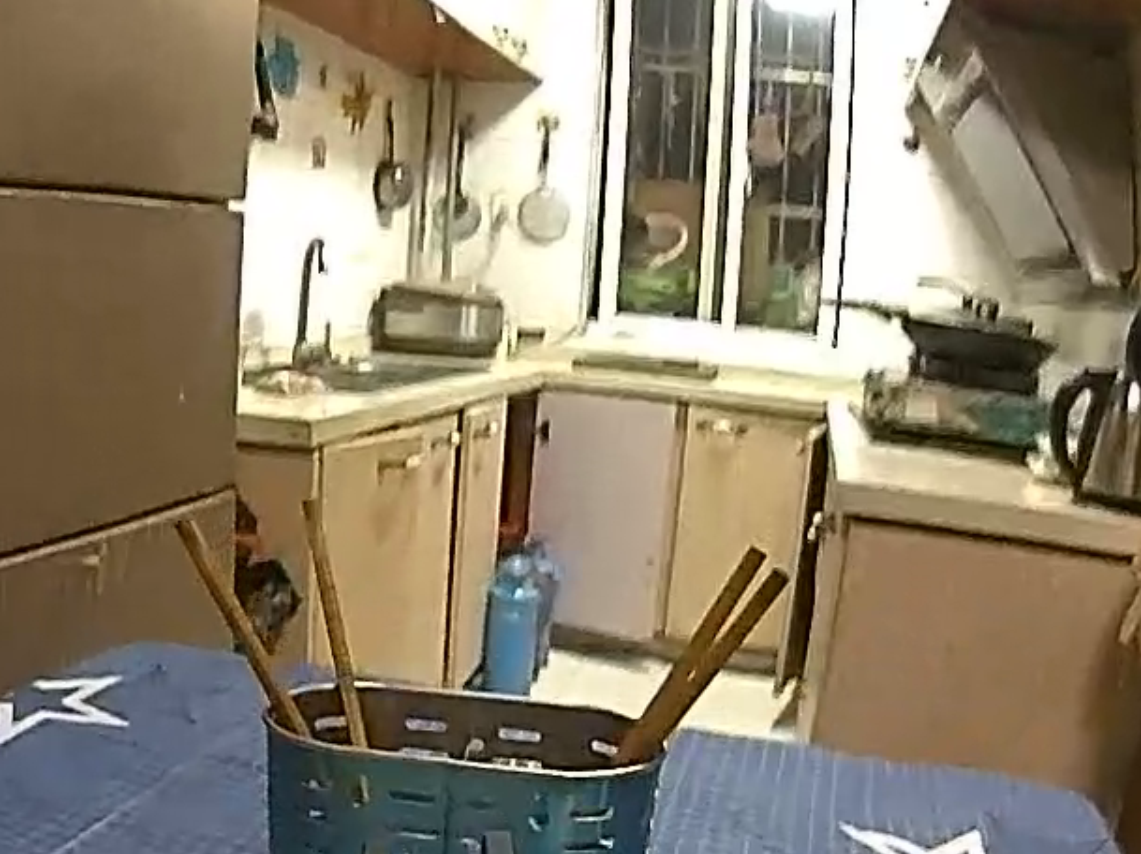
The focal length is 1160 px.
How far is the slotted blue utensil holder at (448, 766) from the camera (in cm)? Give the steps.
Actual size ~ 14.8 cm
Opposite edges: (268, 819), (648, 830)
Size in pixels = sqrt((648 - 268)**2 + (830 - 819)**2) = 380 px
Distance from the camera = focal length * actual size / size in pixels = 1160 * 14.8 / 380 = 45.2 cm
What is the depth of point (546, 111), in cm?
339.3
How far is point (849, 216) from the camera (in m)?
3.273
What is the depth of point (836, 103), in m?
3.227
